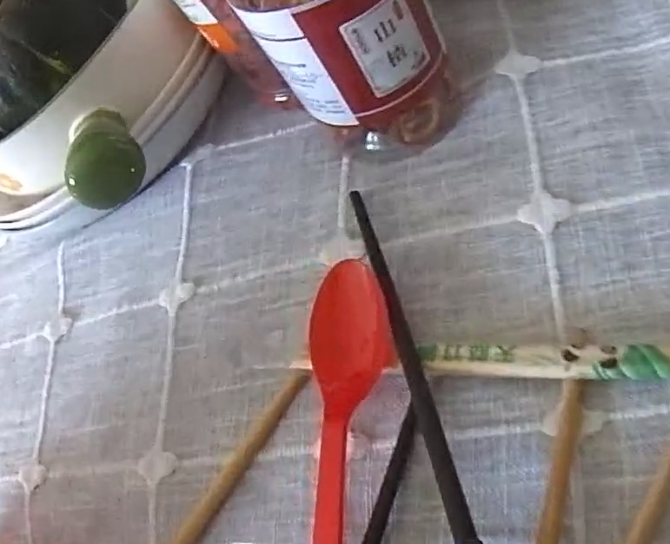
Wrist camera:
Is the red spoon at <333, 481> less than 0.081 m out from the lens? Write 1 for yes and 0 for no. 0
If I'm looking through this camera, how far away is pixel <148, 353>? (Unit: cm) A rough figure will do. 25 cm.
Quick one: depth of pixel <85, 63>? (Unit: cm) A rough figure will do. 24 cm.
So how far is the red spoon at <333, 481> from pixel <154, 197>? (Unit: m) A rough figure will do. 0.17 m.
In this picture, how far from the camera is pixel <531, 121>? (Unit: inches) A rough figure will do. 9 in.
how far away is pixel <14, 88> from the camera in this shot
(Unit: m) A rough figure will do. 0.25 m.
